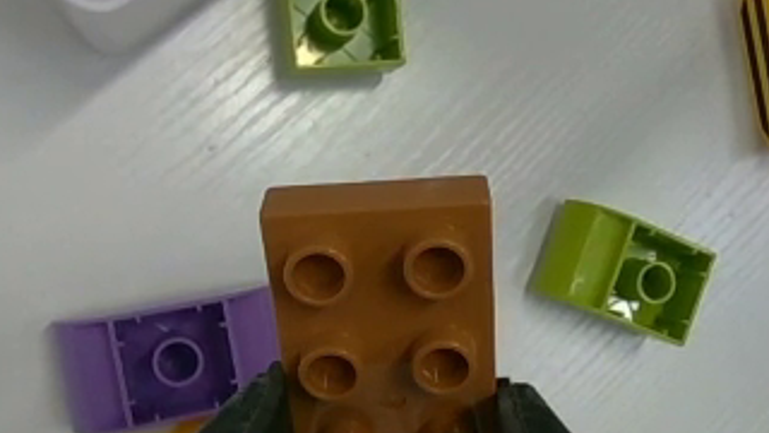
- How wide does the green brick at (613,268) measure in centimeters? Roughly is fine. Answer in JSON.
- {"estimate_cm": 3}
- What does the green brick at (613,268) measure lengthwise in centimeters? Roughly is fine. Answer in JSON.
- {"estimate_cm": 5}
- How do the green brick at (613,268) and the orange brick at (378,268) compare, which is closer to the camera? Answer in JSON.
- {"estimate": "orange brick"}
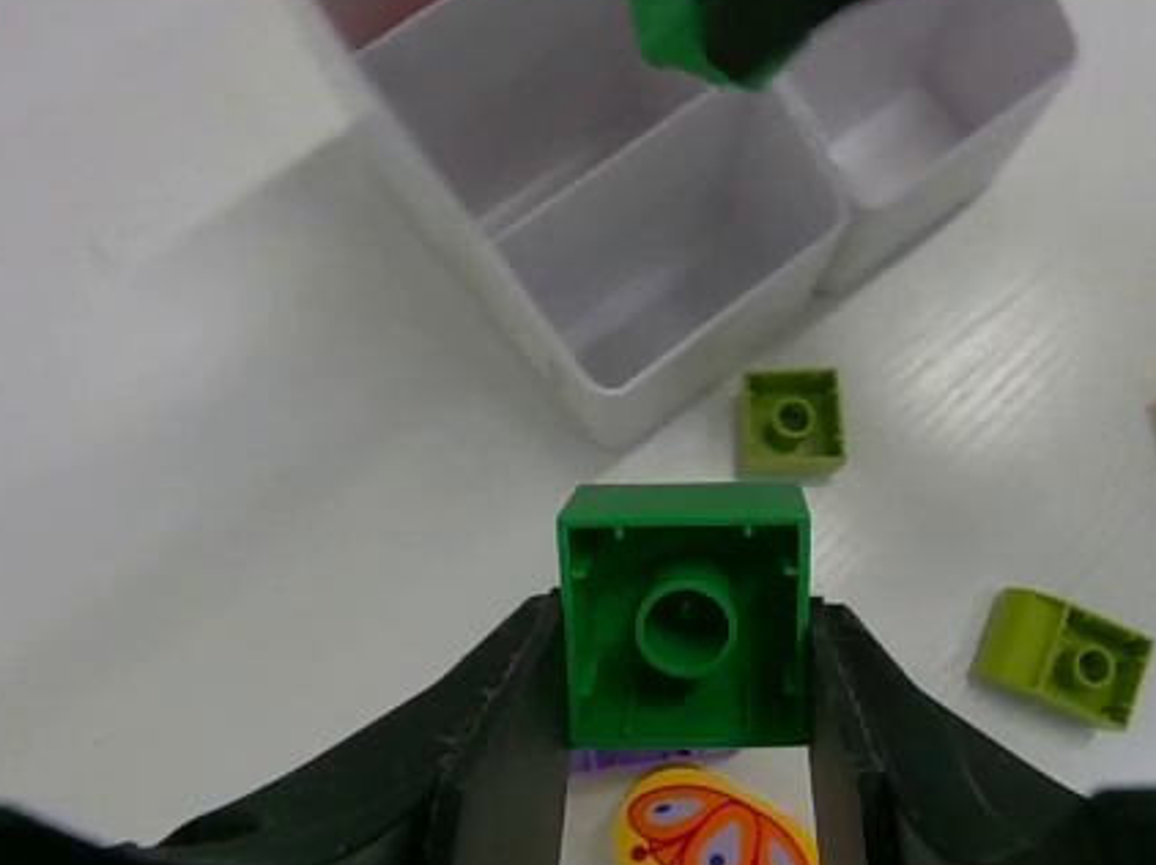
- How wide does the green lego at (1047,650) measure in centimeters? Roughly is fine. Answer in JSON.
- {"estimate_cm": 3}
- What does the green lego at (1047,650) measure lengthwise in centimeters? Roughly is fine. Answer in JSON.
- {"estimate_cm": 5}
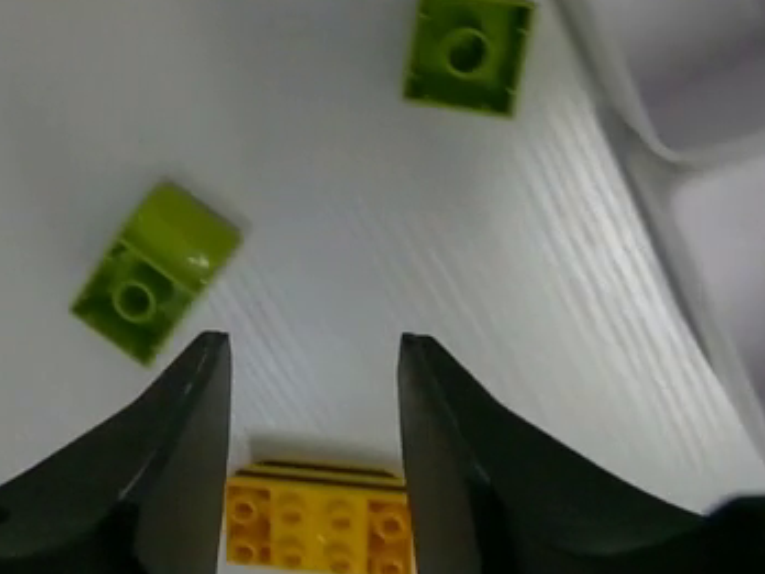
- How wide does the lime green lego at (174,245) measure in centimeters? Roughly is fine. Answer in JSON.
- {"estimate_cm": 3}
- What does the lime green lego at (174,245) measure lengthwise in centimeters? Roughly is fine. Answer in JSON.
- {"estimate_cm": 5}
